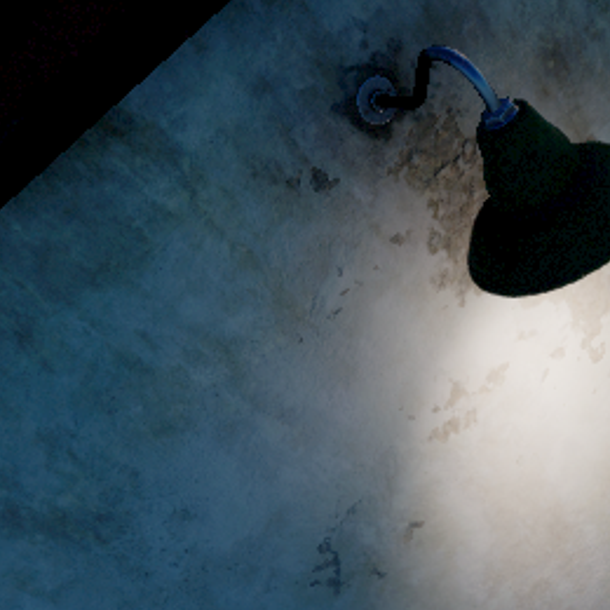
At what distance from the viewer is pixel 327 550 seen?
2.22 metres

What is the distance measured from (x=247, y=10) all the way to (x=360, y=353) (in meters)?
0.89

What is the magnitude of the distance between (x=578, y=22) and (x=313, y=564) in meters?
1.75

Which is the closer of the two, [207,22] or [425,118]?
[207,22]

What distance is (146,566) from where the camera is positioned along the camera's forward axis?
6.58 feet

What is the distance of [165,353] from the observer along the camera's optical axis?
1889 millimetres

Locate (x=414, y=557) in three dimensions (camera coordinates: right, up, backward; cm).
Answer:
(36, -83, -237)

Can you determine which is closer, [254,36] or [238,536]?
[254,36]

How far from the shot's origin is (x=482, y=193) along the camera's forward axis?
214 centimetres

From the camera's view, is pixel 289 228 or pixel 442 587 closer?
pixel 289 228

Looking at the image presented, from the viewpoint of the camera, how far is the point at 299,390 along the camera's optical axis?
6.75ft

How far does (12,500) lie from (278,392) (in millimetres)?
674

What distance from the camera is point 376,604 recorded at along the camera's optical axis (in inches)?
92.8

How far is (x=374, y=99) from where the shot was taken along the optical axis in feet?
6.30

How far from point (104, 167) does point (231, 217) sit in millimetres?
298

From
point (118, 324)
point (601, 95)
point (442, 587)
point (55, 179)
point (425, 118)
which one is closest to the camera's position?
point (55, 179)

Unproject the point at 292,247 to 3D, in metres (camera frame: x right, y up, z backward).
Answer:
(-0.02, 0.14, -1.95)

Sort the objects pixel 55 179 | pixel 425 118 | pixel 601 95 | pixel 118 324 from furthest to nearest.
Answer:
1. pixel 601 95
2. pixel 425 118
3. pixel 118 324
4. pixel 55 179

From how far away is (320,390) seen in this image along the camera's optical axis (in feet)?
6.83

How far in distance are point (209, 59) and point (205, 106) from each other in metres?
0.10

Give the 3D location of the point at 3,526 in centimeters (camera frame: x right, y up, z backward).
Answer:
(-69, -53, -184)

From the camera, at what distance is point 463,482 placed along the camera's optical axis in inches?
93.6

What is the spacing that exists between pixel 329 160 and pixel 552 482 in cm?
142
